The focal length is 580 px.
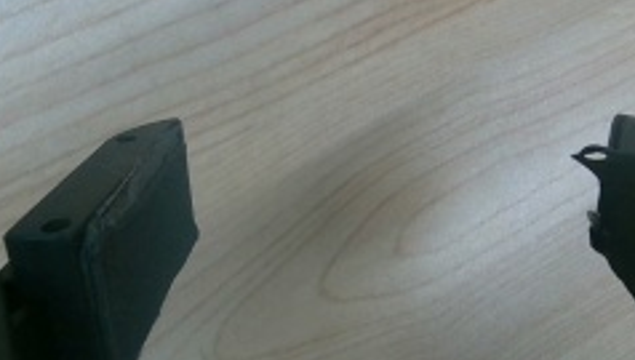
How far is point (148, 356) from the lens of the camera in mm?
143

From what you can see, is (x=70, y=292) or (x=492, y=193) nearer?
(x=70, y=292)

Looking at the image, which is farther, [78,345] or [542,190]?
[542,190]

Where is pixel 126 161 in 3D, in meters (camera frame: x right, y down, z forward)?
(-0.029, -0.003, 0.091)

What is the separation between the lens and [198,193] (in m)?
0.143

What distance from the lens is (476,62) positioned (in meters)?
0.146

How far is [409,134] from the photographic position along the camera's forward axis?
0.478 feet

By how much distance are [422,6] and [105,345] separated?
0.109m

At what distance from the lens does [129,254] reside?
8.3 centimetres

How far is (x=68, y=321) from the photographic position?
7.5 centimetres

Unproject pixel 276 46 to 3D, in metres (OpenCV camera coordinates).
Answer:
(-0.010, -0.033, 0.143)

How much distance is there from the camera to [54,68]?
0.140 m

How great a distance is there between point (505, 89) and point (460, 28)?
20mm

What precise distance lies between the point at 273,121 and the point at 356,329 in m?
0.056

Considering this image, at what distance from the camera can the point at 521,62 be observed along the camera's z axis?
147 millimetres

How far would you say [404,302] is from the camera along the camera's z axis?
0.147 metres

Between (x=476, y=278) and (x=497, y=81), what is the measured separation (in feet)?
0.169

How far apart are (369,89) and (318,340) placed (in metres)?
0.064

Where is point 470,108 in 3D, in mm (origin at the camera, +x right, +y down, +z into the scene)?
(40, -19, 146)

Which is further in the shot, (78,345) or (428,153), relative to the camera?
(428,153)

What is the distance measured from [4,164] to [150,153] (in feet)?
0.217
